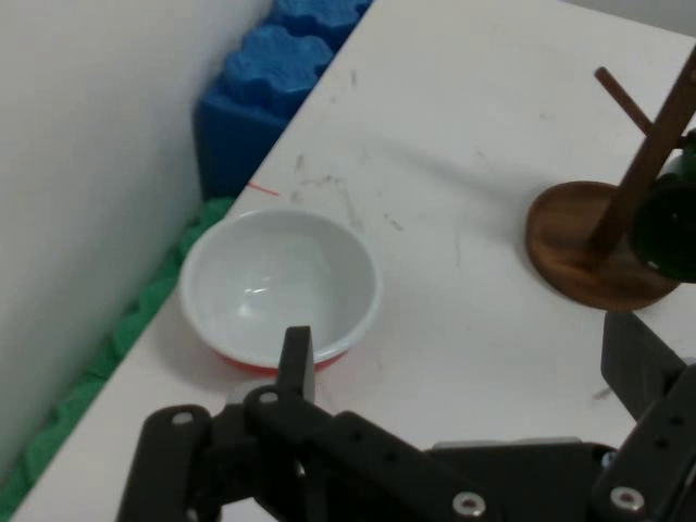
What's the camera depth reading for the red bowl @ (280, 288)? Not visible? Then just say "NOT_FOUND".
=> 53.1 cm
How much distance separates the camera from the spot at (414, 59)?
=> 75.5 cm
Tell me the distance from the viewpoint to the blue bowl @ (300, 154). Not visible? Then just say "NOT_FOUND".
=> NOT_FOUND
